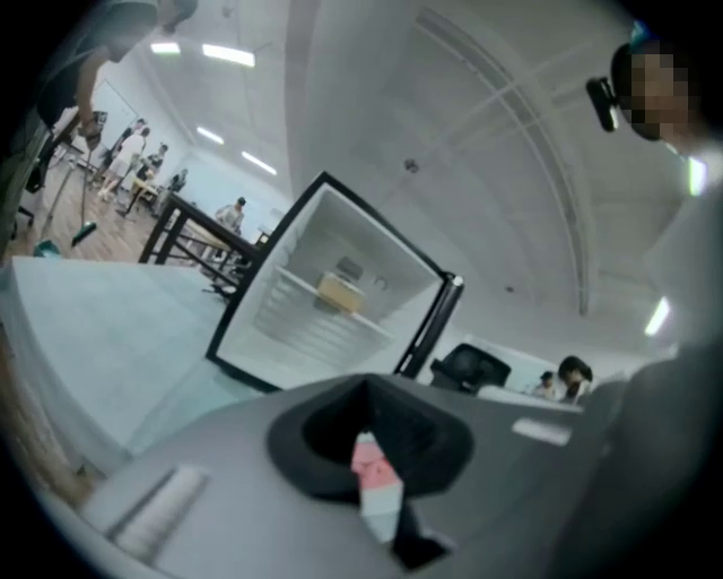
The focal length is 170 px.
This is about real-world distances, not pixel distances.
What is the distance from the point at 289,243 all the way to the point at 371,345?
378mm

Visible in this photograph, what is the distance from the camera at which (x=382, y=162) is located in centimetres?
244.1

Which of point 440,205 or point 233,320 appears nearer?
point 233,320

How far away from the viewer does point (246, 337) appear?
39.8 cm

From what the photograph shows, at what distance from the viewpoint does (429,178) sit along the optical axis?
2321mm

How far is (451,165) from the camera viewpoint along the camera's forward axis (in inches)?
76.74

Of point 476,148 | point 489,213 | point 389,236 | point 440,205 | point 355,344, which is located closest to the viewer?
point 389,236

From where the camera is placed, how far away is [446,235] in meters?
3.265

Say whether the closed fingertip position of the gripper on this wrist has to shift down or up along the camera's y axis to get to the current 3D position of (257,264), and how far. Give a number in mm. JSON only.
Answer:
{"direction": "up", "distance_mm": 102}

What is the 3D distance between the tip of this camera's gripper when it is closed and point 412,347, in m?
0.331

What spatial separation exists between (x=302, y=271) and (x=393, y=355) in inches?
14.10

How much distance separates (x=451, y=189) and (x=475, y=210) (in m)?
0.541

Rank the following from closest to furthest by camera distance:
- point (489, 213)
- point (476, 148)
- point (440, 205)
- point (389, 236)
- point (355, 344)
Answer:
1. point (389, 236)
2. point (355, 344)
3. point (476, 148)
4. point (489, 213)
5. point (440, 205)

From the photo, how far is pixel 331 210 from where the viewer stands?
0.379 metres

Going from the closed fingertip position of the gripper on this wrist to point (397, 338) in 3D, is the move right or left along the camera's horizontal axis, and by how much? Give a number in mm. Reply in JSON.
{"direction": "right", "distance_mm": 85}

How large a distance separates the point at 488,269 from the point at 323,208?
163.84 inches

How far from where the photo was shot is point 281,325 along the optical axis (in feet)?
1.625

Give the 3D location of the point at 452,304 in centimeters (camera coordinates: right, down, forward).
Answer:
(22.8, 3.8, 40.3)

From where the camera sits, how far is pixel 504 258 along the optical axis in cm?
277.7

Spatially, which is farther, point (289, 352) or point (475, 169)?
point (475, 169)

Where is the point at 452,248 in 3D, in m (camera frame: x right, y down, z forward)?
(2.001, -0.934, 3.491)

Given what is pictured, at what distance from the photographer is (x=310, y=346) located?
53.2cm

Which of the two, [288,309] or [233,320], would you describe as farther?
[288,309]

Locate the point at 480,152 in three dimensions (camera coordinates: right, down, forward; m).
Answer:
(1.482, -1.737, 1.533)

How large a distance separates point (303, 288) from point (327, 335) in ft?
0.562

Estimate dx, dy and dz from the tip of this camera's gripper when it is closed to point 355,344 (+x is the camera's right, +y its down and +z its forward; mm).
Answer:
(-34, 136, 466)

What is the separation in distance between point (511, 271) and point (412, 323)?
3.942 meters
